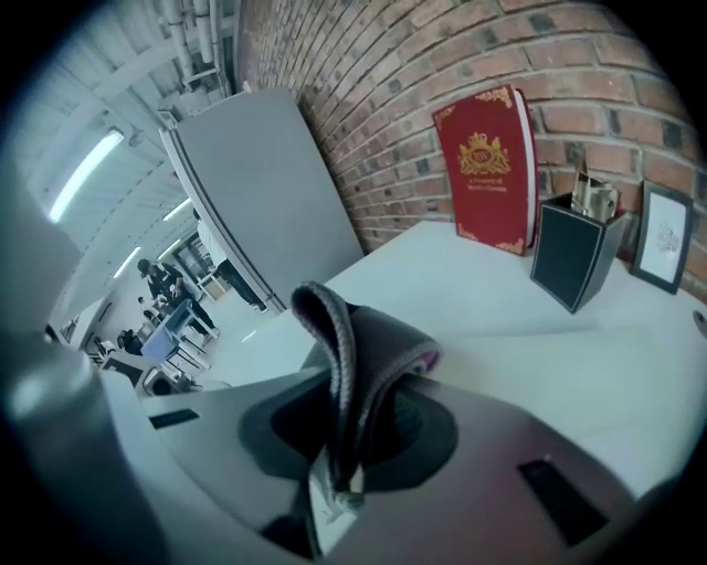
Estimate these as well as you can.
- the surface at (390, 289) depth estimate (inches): 12
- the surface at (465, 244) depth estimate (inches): 13
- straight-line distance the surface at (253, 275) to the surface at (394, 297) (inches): 24
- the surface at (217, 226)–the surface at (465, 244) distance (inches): 31
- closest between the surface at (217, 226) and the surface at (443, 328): surface at (443, 328)
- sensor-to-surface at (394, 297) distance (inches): 11
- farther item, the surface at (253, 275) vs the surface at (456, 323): surface at (253, 275)
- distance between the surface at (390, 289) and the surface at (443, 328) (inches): 5
